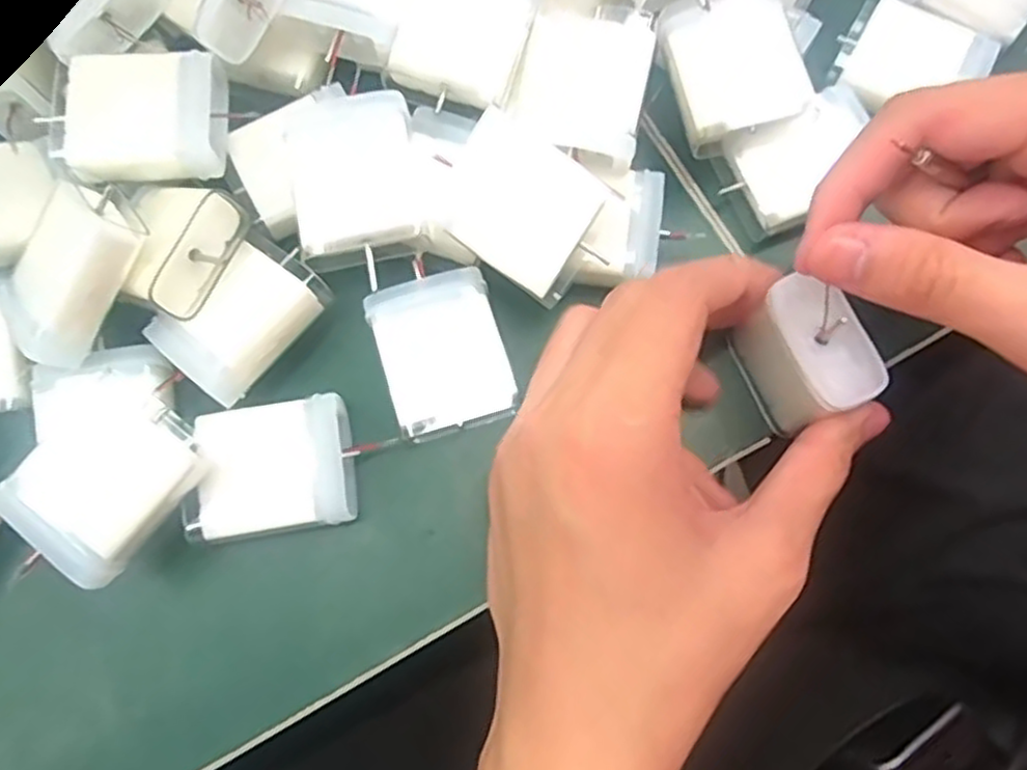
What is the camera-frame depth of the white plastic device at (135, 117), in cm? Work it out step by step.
Opposite edges: (63, 120), (227, 120)
True size across the view: about 5.5 cm
Size in the image = 227 - 63 = 164 px
Focal length: about 760 px
Distance from the camera = focal length * true size / size in the image = 760 * 5.5 / 164 = 25.5 cm
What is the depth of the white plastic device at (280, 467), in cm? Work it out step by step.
Opposite edges: (182, 505), (358, 505)
True size across the view: about 5.7 cm
Size in the image = 358 - 182 = 176 px
Distance from the camera = focal length * true size / size in the image = 760 * 5.7 / 176 = 24.6 cm
